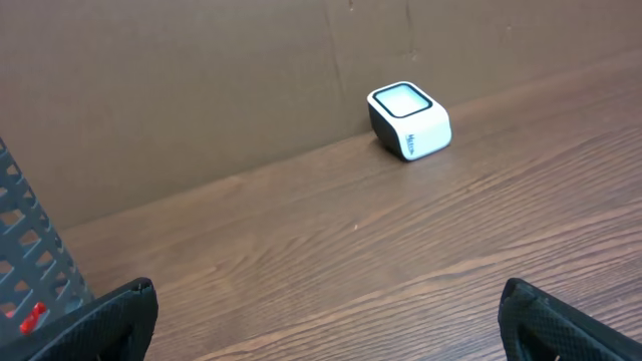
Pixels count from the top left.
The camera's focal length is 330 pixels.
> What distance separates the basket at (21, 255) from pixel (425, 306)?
31.8 centimetres.
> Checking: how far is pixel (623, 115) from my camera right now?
46.6 centimetres.
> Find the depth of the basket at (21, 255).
23.6 centimetres.
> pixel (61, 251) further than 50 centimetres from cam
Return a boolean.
False
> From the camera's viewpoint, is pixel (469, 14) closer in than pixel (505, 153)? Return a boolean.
False
